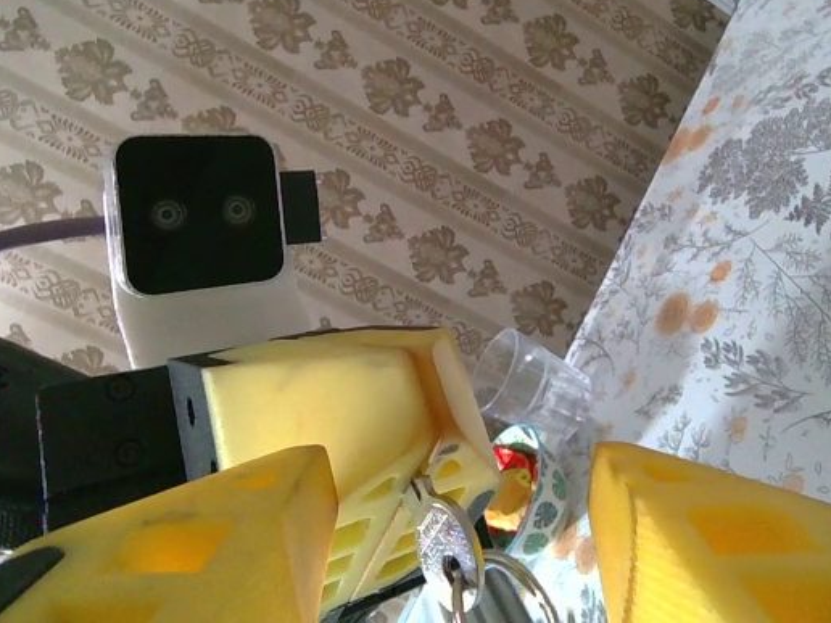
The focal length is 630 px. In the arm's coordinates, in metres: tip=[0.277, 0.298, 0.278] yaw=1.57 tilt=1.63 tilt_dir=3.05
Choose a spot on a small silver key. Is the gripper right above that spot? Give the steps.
Small silver key: at (445, 543)
Going straight down, the gripper lands at: (460, 475)
Error right in the picture ≈ -0.020 m
Error up in the picture ≈ 0.009 m (as if seen from straight overhead; perspective puts the point's pixel below the landing spot)
Picture right, in the arm's axes = (cos(yaw), sin(yaw)) = (cos(1.57), sin(1.57)) = (0.001, 1.000)
Picture up, in the arm's axes = (-sin(yaw), cos(yaw)) = (-1.000, 0.001)
Move = error right × picture right + error up × picture up = -0.020 × (0.001, 1.000) + 0.009 × (-1.000, 0.001) = (-0.009, -0.020) m
Goal = tip + move = (0.277, 0.298) + (-0.009, -0.020) = (0.268, 0.278) m
Distance to move = √((-0.009)² + (-0.020)²) = 0.022 m
Lined up (within 0.02 m)? 0.022 ≥ 0.02, so no
